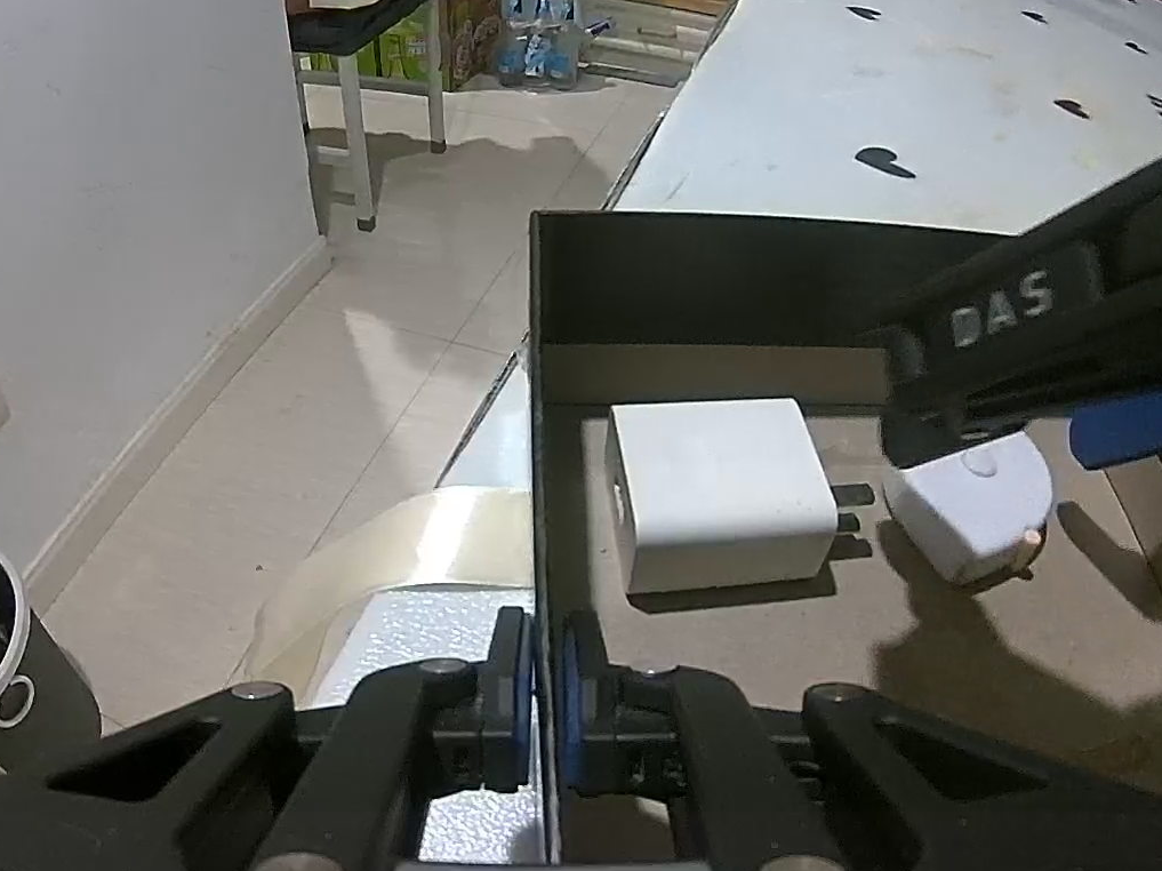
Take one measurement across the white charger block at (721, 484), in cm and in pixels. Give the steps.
Actual size ~ 4.7 cm
Opposite edges: (714, 401), (730, 585)
Apparent size = sqrt((730 - 714)**2 + (585 - 401)**2) = 185 px
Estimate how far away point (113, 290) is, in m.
1.006
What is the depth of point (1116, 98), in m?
0.495
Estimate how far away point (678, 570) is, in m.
0.200
